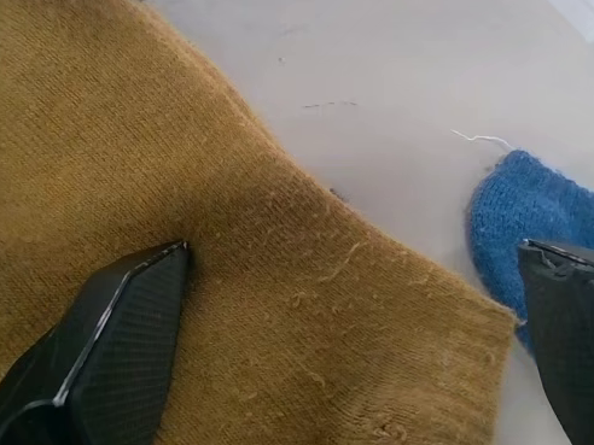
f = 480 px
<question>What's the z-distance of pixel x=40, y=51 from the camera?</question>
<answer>9.9 centimetres.</answer>
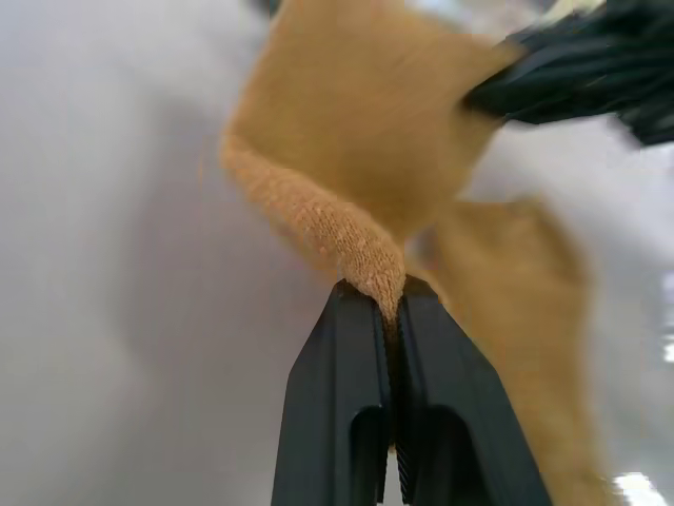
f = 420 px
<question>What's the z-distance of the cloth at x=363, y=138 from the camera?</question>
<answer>13.9 centimetres.</answer>
